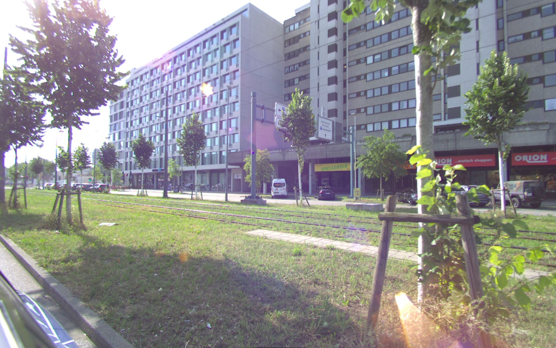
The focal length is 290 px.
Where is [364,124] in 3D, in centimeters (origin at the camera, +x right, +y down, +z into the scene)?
(1514, -787, 4828)

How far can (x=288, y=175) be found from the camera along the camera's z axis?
60645 millimetres

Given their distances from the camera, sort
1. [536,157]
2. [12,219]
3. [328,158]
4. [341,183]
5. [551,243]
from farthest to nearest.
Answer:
[341,183]
[328,158]
[536,157]
[12,219]
[551,243]

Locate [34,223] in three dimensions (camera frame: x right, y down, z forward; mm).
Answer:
(-8133, 1657, 9815)

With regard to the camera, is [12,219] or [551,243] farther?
[12,219]

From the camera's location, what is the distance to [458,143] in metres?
28.1

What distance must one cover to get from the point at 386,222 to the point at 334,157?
27.2m

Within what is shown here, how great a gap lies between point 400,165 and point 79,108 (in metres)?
26.9

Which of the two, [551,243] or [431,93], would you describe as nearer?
[431,93]

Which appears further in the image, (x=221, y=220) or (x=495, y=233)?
(x=221, y=220)

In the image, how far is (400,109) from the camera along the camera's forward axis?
44.8 metres

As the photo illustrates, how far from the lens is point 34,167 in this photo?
6298cm

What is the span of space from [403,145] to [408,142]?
0.50 metres

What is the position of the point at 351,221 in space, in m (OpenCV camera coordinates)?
(2.86, 1.72, 10.56)

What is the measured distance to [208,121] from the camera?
57387 millimetres

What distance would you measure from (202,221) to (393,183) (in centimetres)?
3389

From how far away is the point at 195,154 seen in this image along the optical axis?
23973 mm

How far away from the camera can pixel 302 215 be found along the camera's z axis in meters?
12.7

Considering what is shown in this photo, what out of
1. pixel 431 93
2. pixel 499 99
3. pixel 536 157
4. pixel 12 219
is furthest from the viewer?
pixel 536 157

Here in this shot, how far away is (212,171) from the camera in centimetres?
5975

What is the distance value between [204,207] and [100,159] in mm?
26342

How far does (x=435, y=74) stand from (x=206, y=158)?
187 ft

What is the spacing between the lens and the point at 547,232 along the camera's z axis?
8.18 metres
